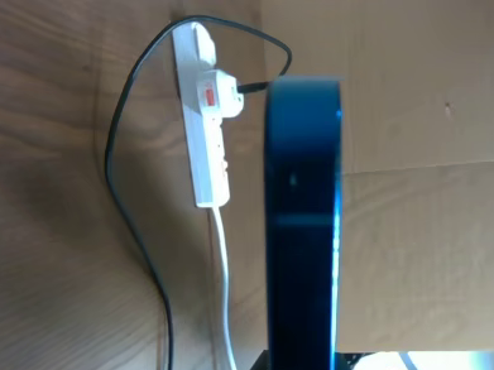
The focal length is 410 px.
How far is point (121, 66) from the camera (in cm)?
35.3
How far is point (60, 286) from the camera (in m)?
0.27
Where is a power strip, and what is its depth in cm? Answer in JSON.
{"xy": [207, 86], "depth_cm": 44.0}
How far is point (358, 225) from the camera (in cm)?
90.6
